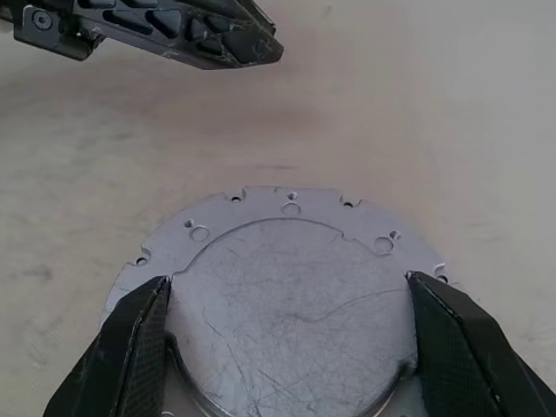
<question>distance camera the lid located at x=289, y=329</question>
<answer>Close to 3.8 inches.</answer>
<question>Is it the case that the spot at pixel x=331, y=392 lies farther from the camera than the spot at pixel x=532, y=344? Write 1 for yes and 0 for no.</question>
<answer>0</answer>
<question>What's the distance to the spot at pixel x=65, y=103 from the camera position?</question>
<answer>Its depth is about 8.3 inches.</answer>
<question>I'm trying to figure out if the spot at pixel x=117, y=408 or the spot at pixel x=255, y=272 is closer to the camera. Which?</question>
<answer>The spot at pixel x=117, y=408 is in front.</answer>
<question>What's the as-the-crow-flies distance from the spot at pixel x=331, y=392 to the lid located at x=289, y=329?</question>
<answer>Roughly 0.6 inches.</answer>
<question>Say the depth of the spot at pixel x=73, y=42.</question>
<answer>The camera is 6.0 inches from the spot at pixel x=73, y=42.</answer>
